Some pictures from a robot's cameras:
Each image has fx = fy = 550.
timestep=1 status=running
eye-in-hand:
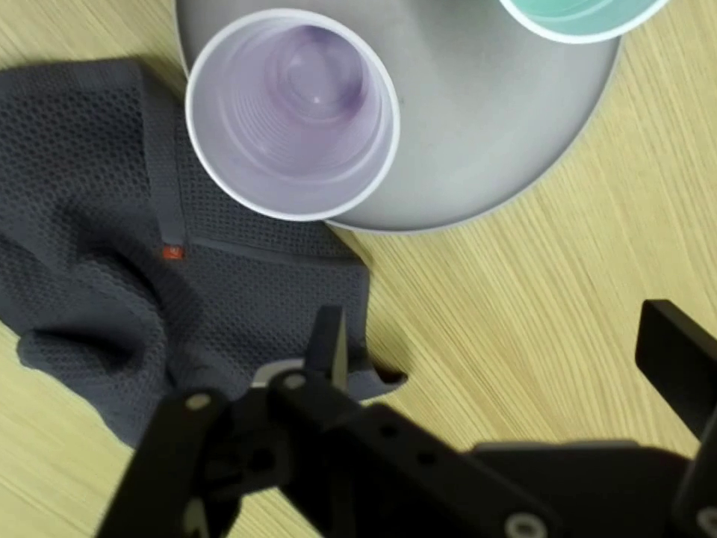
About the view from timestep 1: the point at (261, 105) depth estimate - 31.8 centimeters
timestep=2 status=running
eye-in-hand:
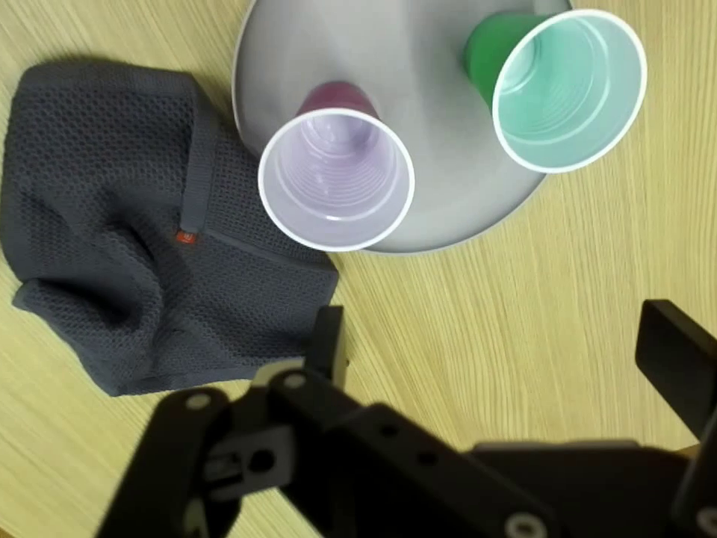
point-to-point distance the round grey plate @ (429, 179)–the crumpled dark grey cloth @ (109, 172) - 24.1 centimeters
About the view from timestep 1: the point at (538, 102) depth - 34.6 centimeters
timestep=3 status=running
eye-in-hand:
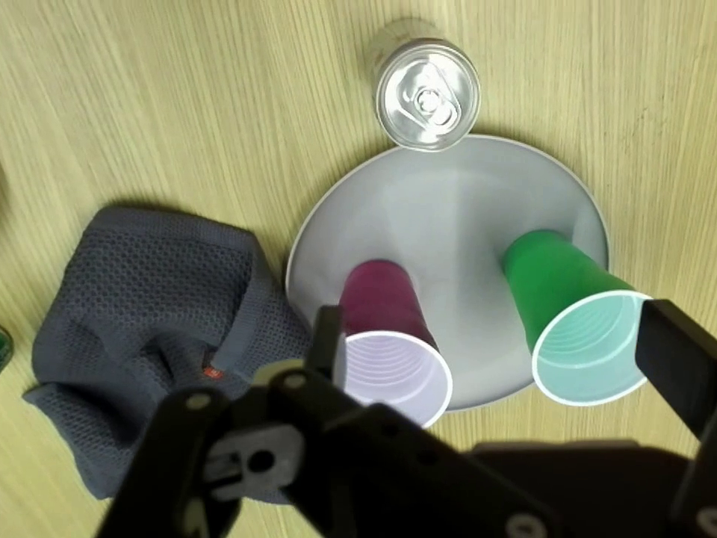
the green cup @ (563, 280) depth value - 35.1 centimeters
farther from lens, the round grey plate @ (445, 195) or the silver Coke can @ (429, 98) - The round grey plate
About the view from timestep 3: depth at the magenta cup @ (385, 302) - 36.9 centimeters
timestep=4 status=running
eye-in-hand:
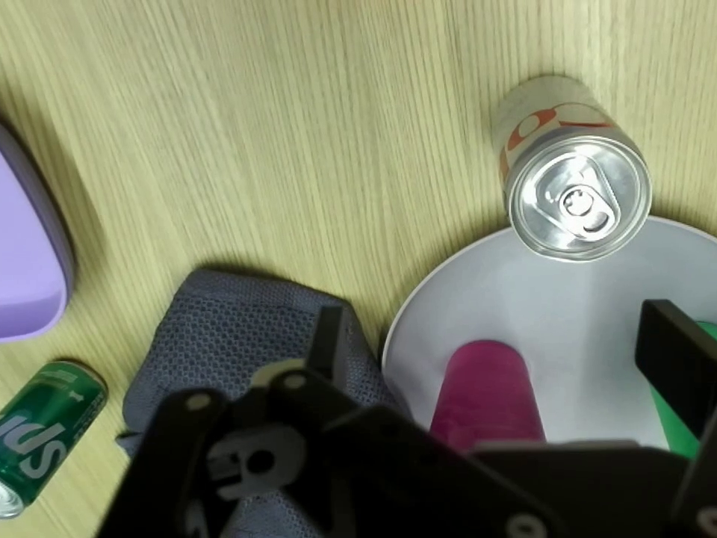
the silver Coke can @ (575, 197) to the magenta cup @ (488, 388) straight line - 15.6 centimeters
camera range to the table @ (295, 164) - 34.2 centimeters
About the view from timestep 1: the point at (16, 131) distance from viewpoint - 33.7 centimeters
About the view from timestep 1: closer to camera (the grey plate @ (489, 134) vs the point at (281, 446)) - The point at (281, 446)
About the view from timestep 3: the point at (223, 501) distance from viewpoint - 11.3 centimeters
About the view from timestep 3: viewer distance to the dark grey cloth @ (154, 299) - 41.2 centimeters
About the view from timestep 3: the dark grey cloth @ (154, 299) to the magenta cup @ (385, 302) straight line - 17.4 centimeters
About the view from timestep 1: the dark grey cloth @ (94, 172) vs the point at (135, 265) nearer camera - The dark grey cloth @ (94, 172)
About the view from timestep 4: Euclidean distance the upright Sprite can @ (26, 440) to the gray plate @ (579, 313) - 38.8 centimeters
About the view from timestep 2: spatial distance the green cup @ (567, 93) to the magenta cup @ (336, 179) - 17.8 centimeters
